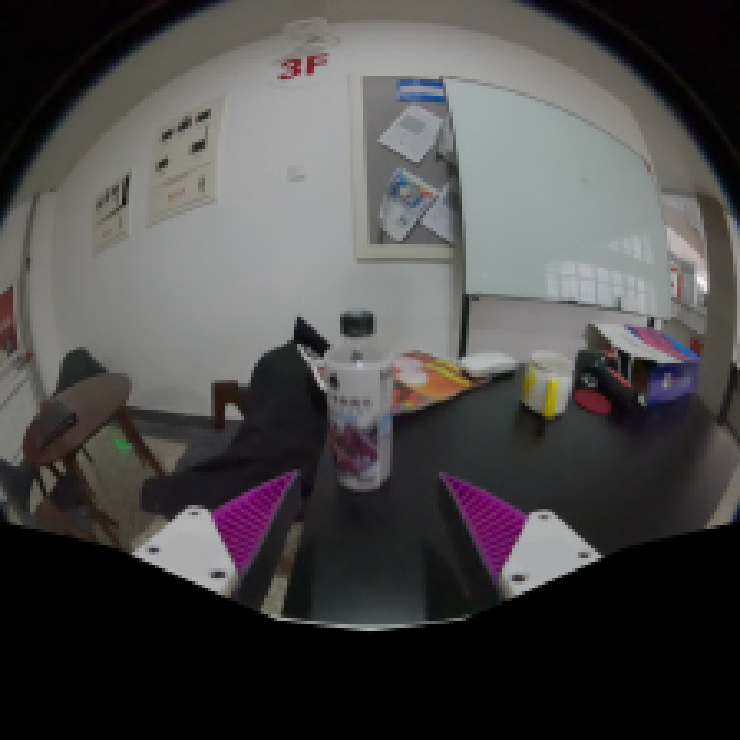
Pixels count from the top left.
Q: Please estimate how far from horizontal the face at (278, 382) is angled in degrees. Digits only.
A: 34
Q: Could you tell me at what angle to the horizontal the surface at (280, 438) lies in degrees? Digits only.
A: 22
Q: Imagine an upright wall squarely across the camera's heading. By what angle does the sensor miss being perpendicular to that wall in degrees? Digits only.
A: 66
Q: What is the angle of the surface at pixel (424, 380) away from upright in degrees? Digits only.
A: 89
